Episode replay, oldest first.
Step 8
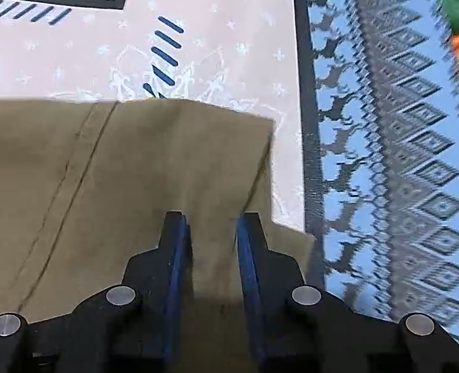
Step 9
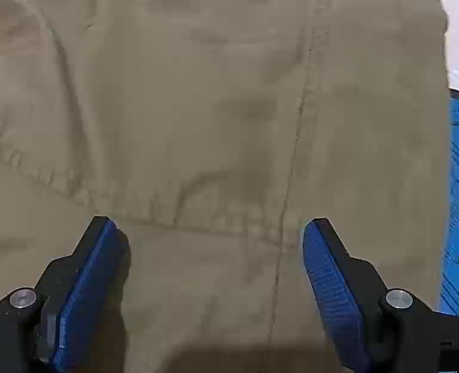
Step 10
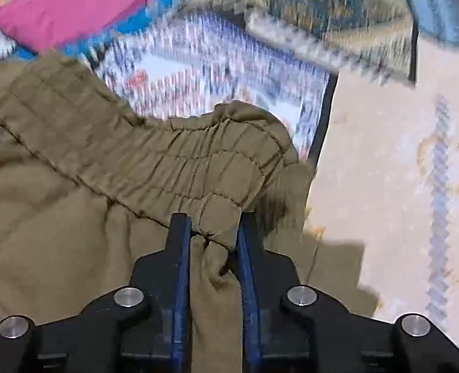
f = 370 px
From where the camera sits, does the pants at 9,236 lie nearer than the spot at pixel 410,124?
yes
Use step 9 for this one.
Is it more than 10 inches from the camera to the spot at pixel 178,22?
no
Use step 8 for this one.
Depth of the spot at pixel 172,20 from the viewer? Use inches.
about 6.8 inches
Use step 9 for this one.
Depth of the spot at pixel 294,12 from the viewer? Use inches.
about 6.8 inches
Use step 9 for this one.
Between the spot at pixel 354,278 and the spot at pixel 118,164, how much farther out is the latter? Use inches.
about 2.0 inches
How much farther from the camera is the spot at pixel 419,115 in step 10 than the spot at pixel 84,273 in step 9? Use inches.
7.7 inches
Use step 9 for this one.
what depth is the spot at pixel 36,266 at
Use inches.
about 4.6 inches
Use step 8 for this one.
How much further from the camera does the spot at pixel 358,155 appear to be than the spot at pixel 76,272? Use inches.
about 2.0 inches
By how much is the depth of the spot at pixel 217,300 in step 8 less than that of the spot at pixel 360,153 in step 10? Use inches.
5.8 inches
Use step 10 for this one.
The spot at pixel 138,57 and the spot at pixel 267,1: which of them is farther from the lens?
the spot at pixel 267,1
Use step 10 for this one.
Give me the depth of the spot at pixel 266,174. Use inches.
about 5.4 inches
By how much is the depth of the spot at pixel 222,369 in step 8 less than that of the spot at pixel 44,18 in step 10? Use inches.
12.2 inches
